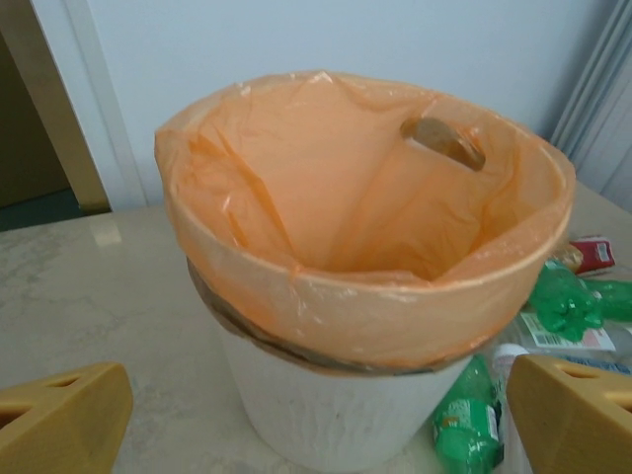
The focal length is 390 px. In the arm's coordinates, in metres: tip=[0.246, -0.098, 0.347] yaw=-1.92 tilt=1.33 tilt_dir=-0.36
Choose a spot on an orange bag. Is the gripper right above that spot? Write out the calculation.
Orange bag: at (360, 246)
Going straight down, the gripper lands: below the picture
Error right in the picture ≈ 0.064 m
Error up in the picture ≈ 0.292 m
Picture right, in the arm's axes = (cos(yaw), sin(yaw)) = (cos(-1.92), sin(-1.92)) = (-0.342, -0.940)
Picture up, in the arm's axes = (-sin(yaw), cos(yaw)) = (0.940, -0.342)
Move = error right · picture right + error up · picture up = 0.064 · (-0.342, -0.940) + 0.292 · (0.940, -0.342) = (0.253, -0.160) m
Target = tip + move = (0.246, -0.098) + (0.253, -0.160) = (0.499, -0.258) m
Distance to move = √(0.253² + (-0.160)²) = 0.299 m
Lined up (within 0.02 m)? 0.299 ≥ 0.02, so no
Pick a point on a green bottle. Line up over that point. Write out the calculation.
Green bottle: at (464, 419)
Going straight down, the gripper lands: below the picture
Error right in the picture ≈ 0.155 m
Error up in the picture ≈ 0.116 m
Picture right, in the arm's axes = (cos(yaw), sin(yaw)) = (cos(-1.92), sin(-1.92)) = (-0.342, -0.940)
Picture up, in the arm's axes = (-sin(yaw), cos(yaw)) = (0.940, -0.342)
Move = error right · picture right + error up · picture up = 0.155 · (-0.342, -0.940) + 0.116 · (0.940, -0.342) = (0.056, -0.185) m
Target = tip + move = (0.246, -0.098) + (0.056, -0.185) = (0.302, -0.283) m
Distance to move = √(0.056² + (-0.185)²) = 0.193 m
Lined up before the move (within 0.02 m)? 0.193 ≥ 0.02, so no
